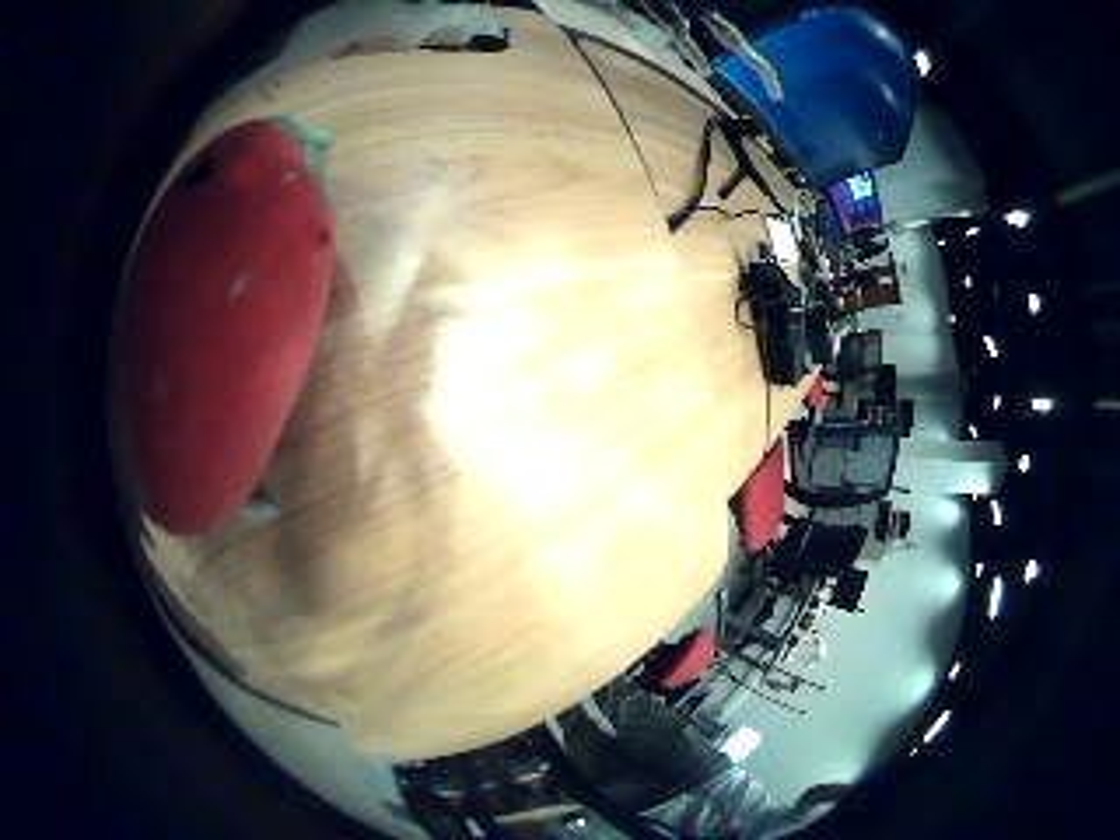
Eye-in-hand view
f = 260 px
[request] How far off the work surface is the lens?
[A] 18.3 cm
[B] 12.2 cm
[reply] B
